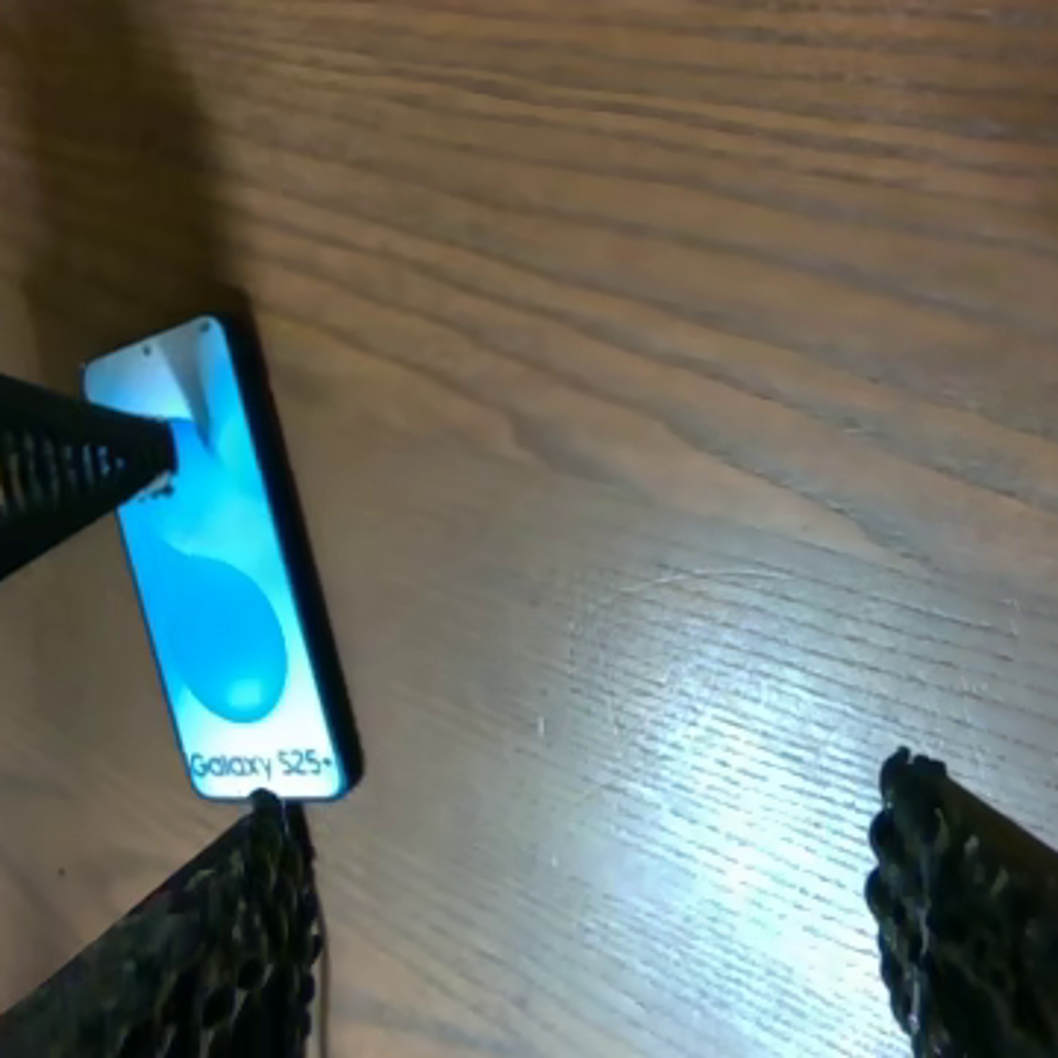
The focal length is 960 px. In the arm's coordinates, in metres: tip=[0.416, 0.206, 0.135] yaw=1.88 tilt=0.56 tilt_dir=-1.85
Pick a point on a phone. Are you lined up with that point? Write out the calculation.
Phone: at (218, 548)
Spot straight below the gripper: (851, 604)
Gap right in the picture ≈ -0.193 m
Gap up in the picture ≈ 0.000 m
Picture right, in the arm's axes = (cos(yaw), sin(yaw)) = (cos(1.88), sin(1.88)) = (-0.304, 0.953)
Picture up, in the arm's axes = (-sin(yaw), cos(yaw)) = (-0.953, -0.304)
Move = gap right × picture right + gap up × picture up = -0.193 × (-0.304, 0.953) + 0.000 × (-0.953, -0.304) = (0.059, -0.184) m
Target = tip + move = (0.416, 0.206) + (0.059, -0.184) = (0.475, 0.022) m
Length of the move = √(0.059² + (-0.184)²) = 0.193 m
Lined up (within 0.02 m)? 0.193 ≥ 0.02, so no
